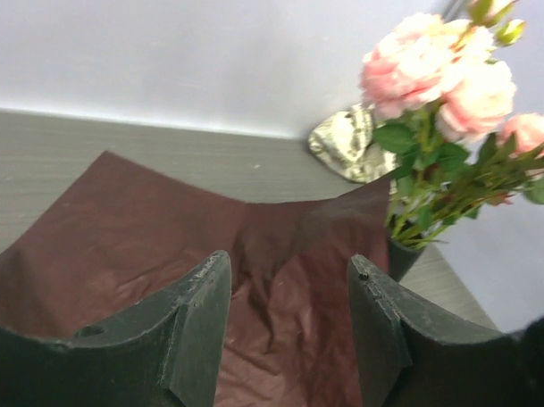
Input: How far in front of the tool tip does the bouquet sit along the approach axis, ignoring sideways offset in millimetres? Just the number.
Output: 176
Input: Which way should the end effector shift to line up with the bouquet, left or right?
Output: right
